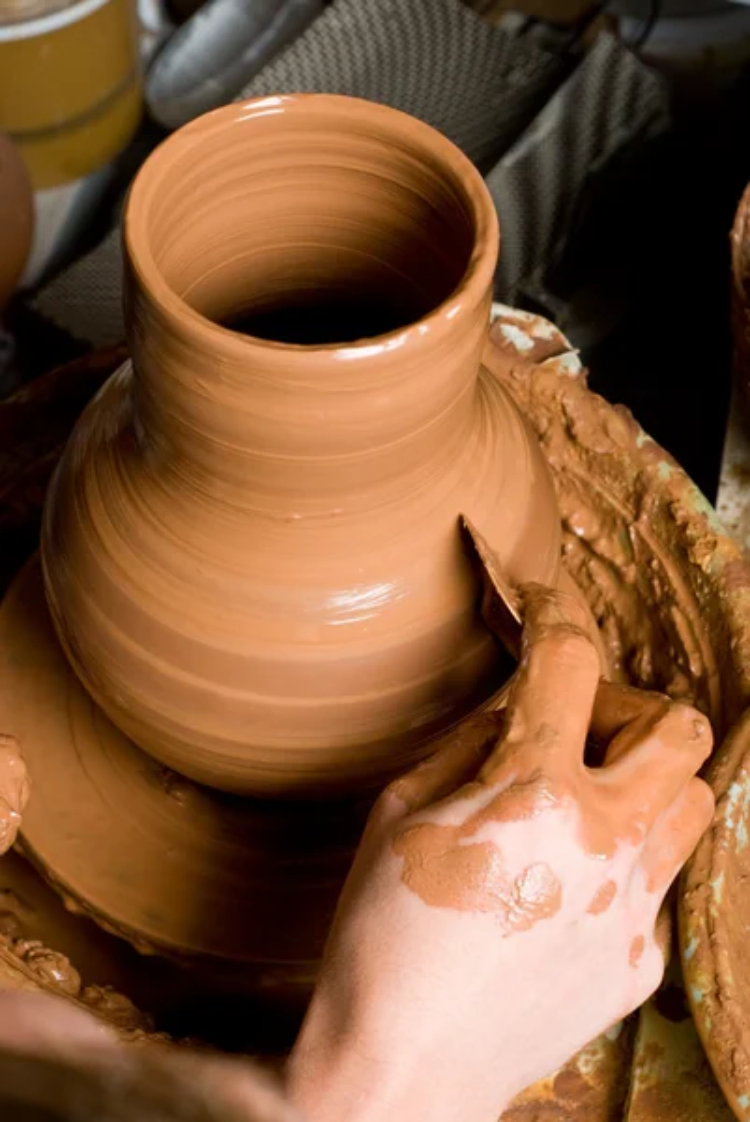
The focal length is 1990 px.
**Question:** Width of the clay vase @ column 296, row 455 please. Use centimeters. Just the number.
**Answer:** 13.9

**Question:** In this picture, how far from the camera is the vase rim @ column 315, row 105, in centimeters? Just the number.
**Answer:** 57.9

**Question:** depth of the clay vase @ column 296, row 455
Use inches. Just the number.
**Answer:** 21.4

